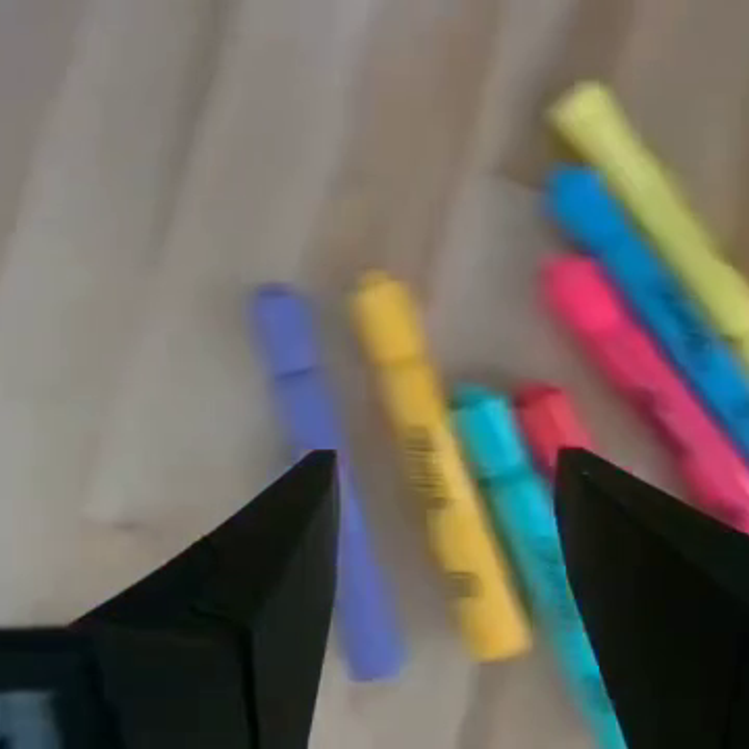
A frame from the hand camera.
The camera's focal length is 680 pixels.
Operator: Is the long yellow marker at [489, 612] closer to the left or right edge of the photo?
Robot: Right
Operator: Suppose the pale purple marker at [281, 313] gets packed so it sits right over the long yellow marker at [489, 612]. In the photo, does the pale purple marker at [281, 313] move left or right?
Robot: Right
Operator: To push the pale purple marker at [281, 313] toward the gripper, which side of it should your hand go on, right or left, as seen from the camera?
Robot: Left
